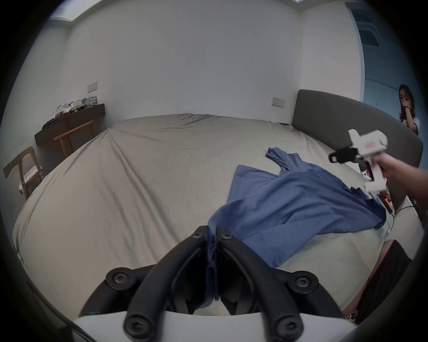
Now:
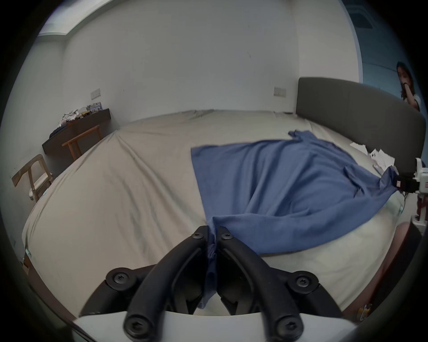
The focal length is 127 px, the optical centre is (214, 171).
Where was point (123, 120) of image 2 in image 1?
[117, 117]
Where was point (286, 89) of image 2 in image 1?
[285, 100]
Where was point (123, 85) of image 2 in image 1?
[121, 81]
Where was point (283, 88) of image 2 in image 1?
[282, 99]
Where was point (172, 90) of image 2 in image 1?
[170, 91]
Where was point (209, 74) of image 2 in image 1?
[209, 78]
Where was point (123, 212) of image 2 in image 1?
[113, 228]
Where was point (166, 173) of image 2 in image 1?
[157, 188]
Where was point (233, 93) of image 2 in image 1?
[231, 100]
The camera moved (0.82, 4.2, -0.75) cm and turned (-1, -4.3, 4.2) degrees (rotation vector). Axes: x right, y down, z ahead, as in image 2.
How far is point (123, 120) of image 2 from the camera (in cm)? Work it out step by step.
In image 1: (117, 117)
Lens distortion: too large to triangulate
Depth by eye ≈ 115.3 cm
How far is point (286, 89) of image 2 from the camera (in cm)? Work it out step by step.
In image 1: (285, 100)
Lens distortion: too large to triangulate
Depth by eye ≈ 113.8 cm
